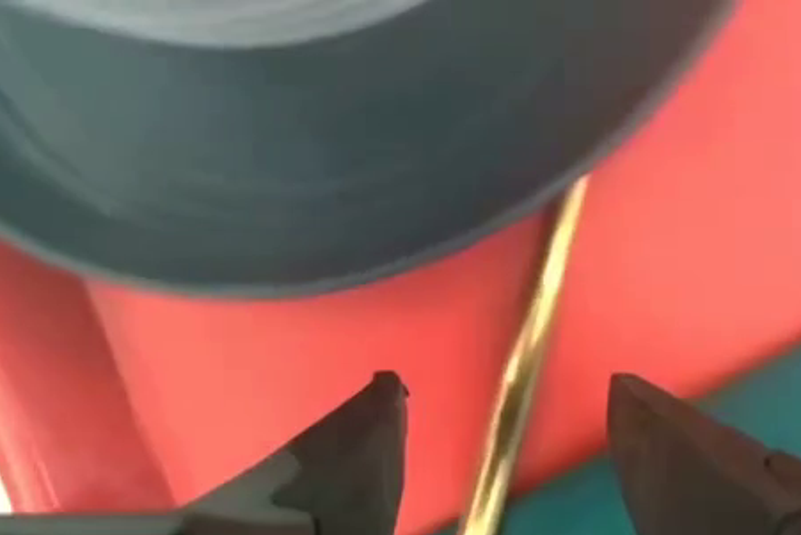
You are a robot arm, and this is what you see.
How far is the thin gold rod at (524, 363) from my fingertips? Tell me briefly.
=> The thin gold rod at (524, 363) is located 2.5 cm from the end effector's fingertips.
